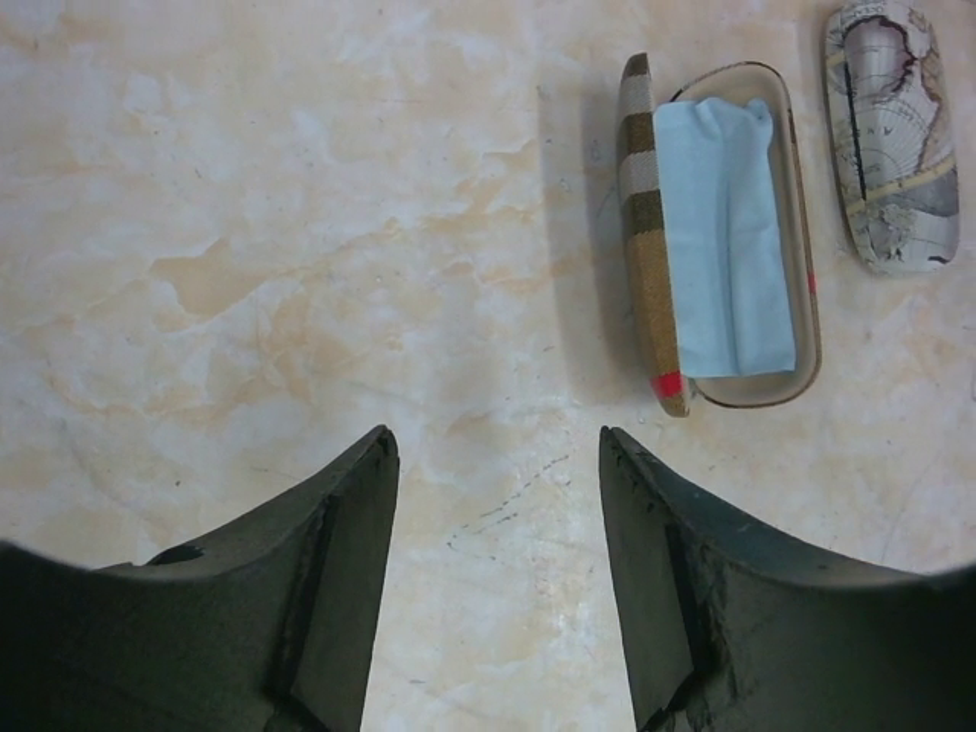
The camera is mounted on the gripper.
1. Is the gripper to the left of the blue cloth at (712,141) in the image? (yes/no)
Yes.
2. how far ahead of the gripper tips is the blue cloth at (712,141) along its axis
18 cm.
